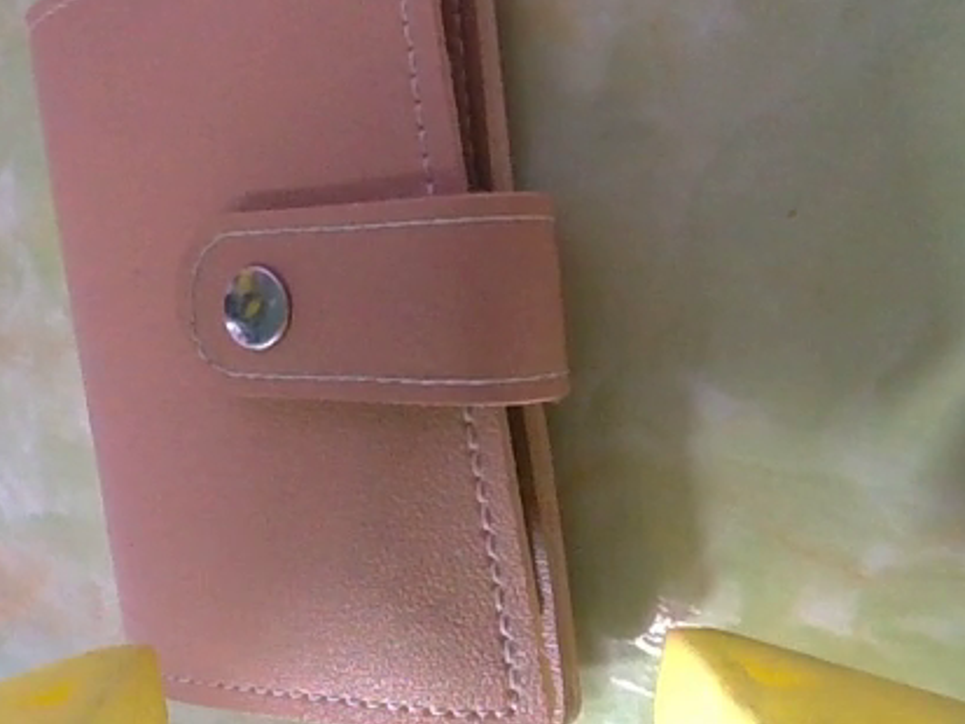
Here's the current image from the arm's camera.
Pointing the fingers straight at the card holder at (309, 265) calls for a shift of 11 millimetres to the left and 36 millimetres up.
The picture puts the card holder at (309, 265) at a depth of 100 millimetres.
